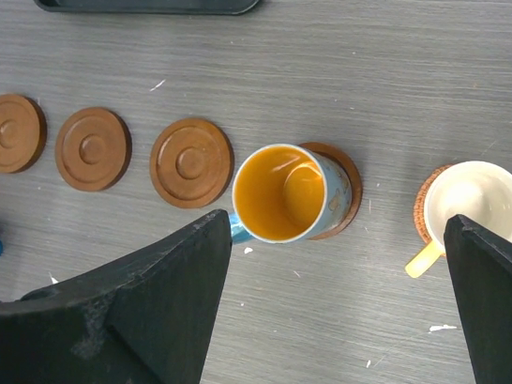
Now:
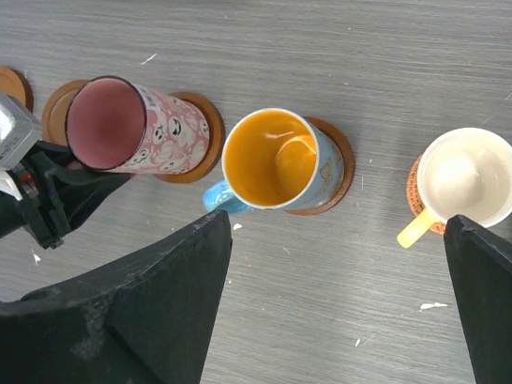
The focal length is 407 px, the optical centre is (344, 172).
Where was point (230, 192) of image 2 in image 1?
[241, 226]
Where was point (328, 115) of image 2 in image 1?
[335, 139]
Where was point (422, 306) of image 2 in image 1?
[431, 328]
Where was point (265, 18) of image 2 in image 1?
[271, 43]
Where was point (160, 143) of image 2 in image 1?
moved
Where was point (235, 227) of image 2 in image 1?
[246, 251]
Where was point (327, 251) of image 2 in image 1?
[337, 274]
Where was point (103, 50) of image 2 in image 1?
[113, 77]
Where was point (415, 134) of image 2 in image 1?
[422, 158]
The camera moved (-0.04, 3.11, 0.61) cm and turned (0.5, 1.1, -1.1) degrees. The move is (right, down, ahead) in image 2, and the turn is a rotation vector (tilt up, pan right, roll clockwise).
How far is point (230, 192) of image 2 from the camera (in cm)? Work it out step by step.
Same point in image 1: (241, 226)
Lens distortion: small
With the camera's turn undone = (241, 226) rotated by (-0.5, -1.1, 1.1) degrees = (231, 228)
Disparity in y = 228 − 192 = 36 px
Pixels from centre = 228 − 172 = 56 px
Depth = (focal length × move down − pixels from centre × move ahead) ÷ disparity = (407 × 3.11 − 56 × 0.61) ÷ 36 = (1265.77 − 34.16) ÷ 36 = 1231.61 ÷ 36 = 34.2 cm
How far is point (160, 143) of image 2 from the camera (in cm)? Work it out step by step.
Same point in image 1: it moved, so can't triangulate
Depth ≈ 38.1 cm
